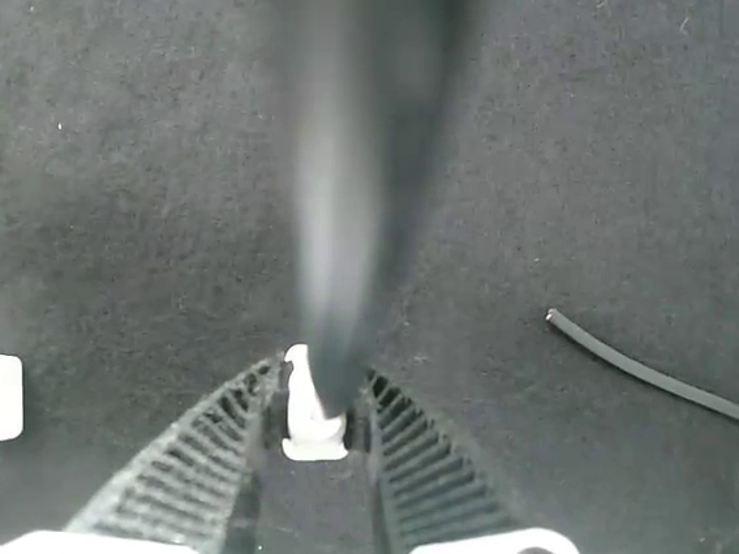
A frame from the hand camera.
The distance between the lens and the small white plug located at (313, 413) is 11.8 cm.
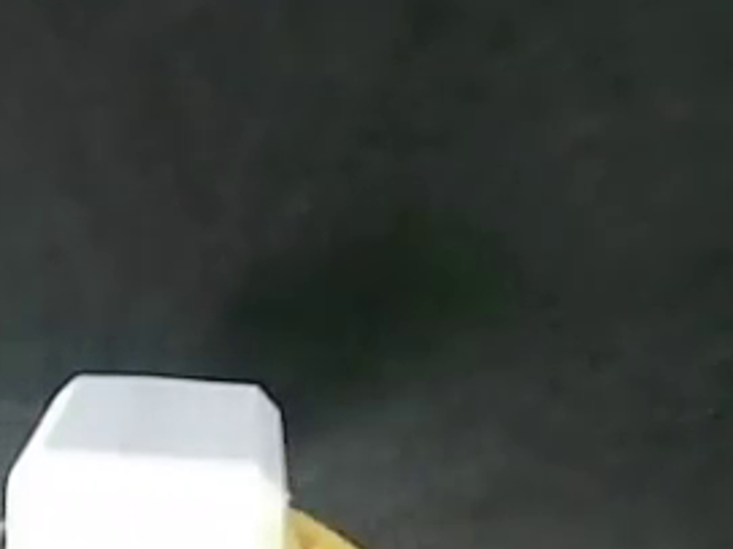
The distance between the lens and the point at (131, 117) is 12.6 cm.
